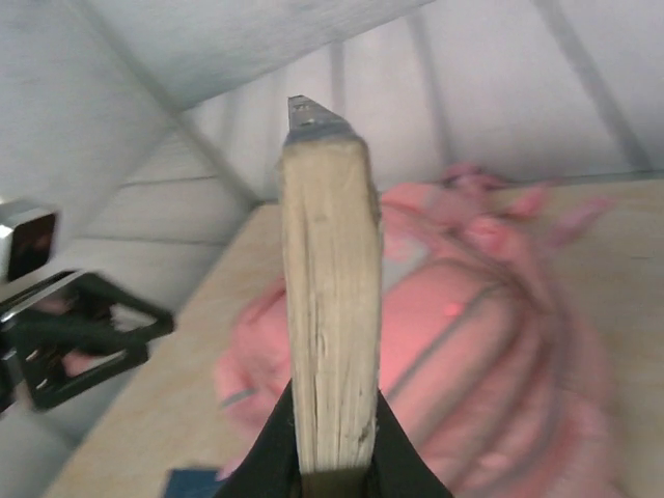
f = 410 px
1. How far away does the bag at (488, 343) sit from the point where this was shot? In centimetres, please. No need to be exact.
34 centimetres
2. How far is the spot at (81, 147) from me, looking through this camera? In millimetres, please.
743 millimetres
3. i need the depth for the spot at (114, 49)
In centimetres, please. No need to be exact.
74 centimetres
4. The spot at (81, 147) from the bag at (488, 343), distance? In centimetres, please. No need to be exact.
77 centimetres
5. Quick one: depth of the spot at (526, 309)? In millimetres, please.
351 millimetres
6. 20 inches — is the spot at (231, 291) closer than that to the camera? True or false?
false
